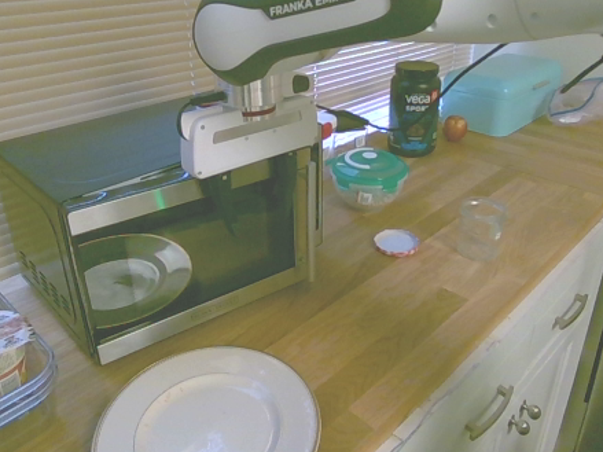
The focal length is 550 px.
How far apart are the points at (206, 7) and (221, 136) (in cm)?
18.7
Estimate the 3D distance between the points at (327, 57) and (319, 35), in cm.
14.8
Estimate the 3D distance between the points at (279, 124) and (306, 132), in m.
0.051
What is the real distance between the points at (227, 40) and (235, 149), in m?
0.196
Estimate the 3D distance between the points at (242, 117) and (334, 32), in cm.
24.7
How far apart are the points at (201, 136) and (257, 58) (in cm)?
16.9
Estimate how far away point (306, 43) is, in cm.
48.2
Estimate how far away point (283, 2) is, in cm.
48.0
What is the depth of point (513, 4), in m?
0.412
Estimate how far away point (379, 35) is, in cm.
44.8
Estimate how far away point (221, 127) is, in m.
0.671
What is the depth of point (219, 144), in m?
0.672
